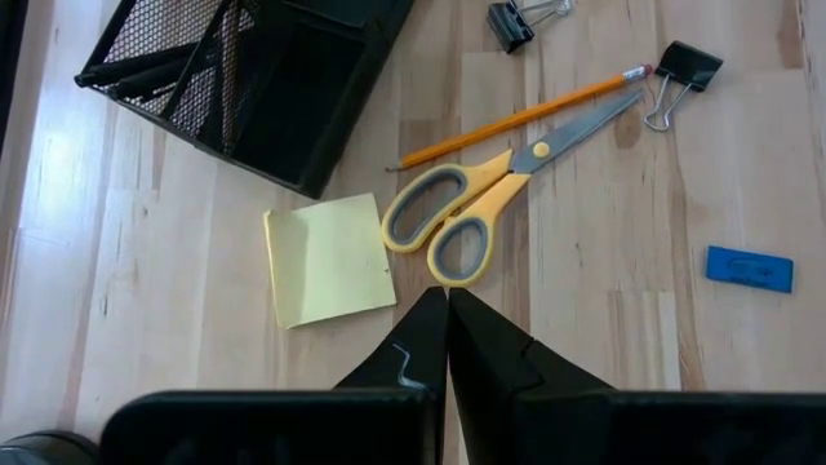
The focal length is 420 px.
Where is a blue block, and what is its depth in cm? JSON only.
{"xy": [746, 269], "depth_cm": 24.8}
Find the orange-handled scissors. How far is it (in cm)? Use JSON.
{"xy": [503, 175], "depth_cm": 27.4}
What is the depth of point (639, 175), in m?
0.267
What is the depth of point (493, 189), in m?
0.271
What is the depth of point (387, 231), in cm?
27.5
